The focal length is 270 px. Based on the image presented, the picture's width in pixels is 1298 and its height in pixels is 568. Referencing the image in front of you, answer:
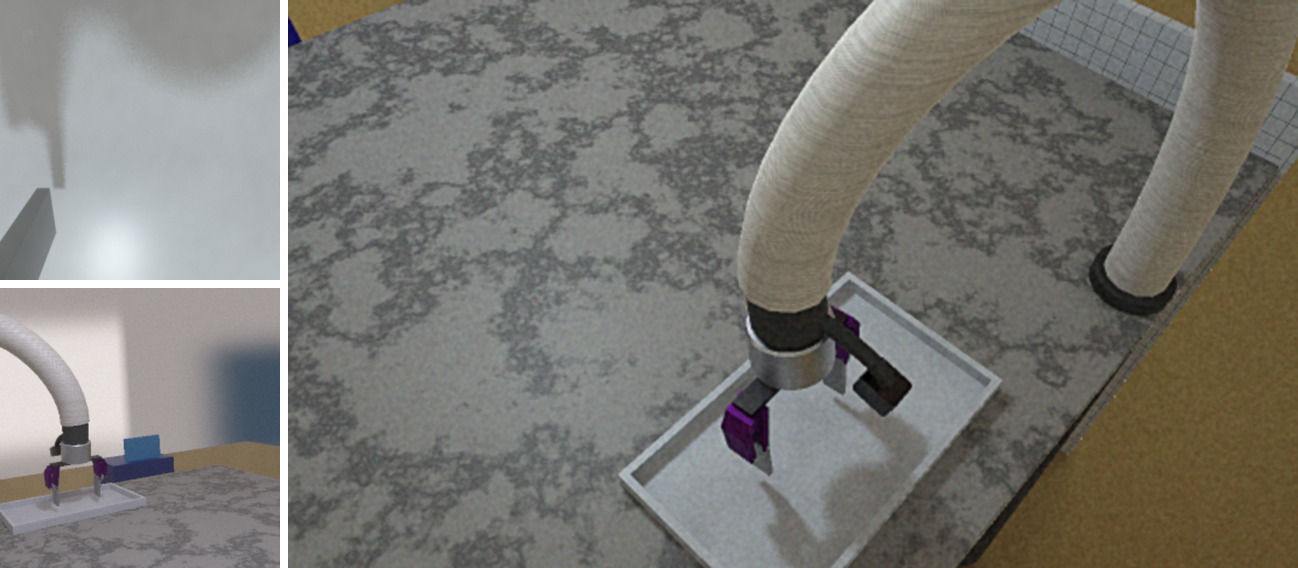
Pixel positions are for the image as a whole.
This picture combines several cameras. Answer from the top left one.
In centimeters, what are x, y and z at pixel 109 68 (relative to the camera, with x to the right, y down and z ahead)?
(-1.3, -3.1, 11.7)

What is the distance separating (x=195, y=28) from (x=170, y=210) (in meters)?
0.08

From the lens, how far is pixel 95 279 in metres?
0.14

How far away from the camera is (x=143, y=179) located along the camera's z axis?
13.0cm

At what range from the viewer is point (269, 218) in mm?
137

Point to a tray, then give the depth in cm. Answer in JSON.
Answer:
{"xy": [121, 132], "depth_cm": 12.4}

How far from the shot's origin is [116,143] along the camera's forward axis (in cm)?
12.5

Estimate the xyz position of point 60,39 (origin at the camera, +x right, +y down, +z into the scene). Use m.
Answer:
(-0.034, -0.043, 0.113)

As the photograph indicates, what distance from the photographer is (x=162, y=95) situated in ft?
0.40

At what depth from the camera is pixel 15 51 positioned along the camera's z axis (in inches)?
4.48

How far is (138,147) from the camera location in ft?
0.41

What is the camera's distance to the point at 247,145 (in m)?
0.13
